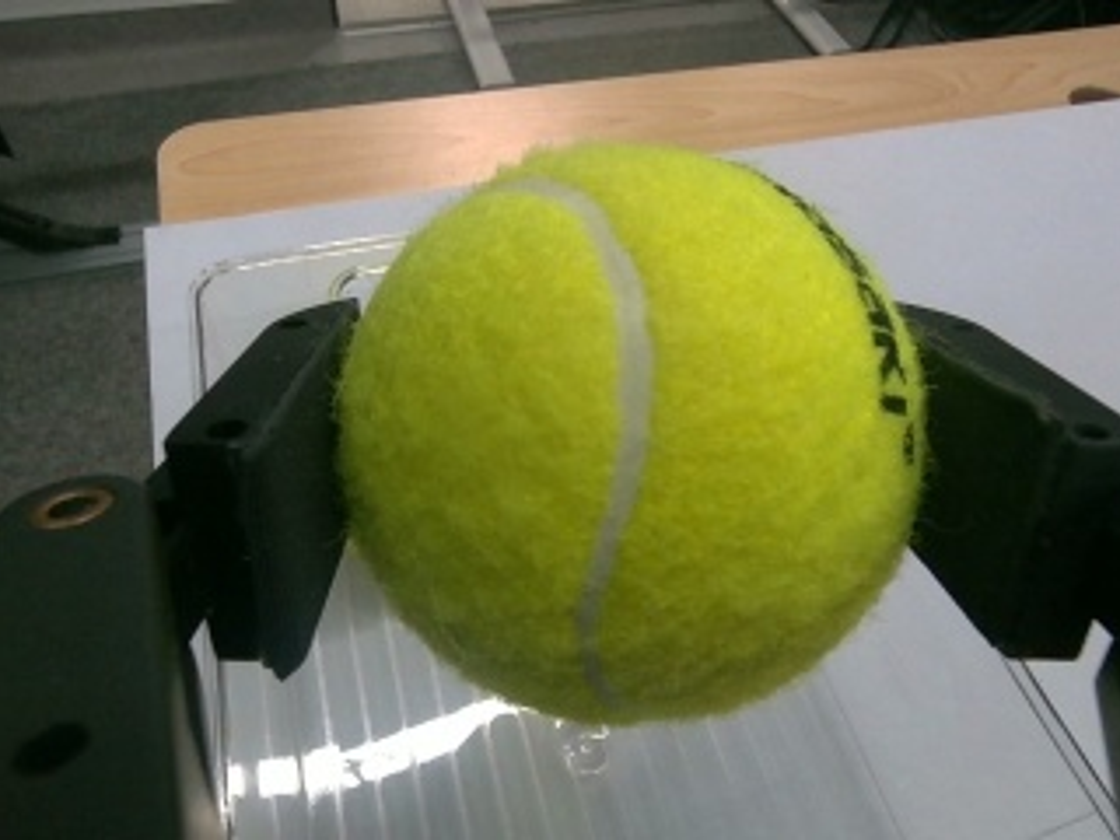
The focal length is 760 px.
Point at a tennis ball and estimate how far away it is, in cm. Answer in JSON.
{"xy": [631, 376], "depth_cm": 7.3}
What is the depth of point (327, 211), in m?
0.33
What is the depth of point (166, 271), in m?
0.30
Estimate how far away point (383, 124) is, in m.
0.40
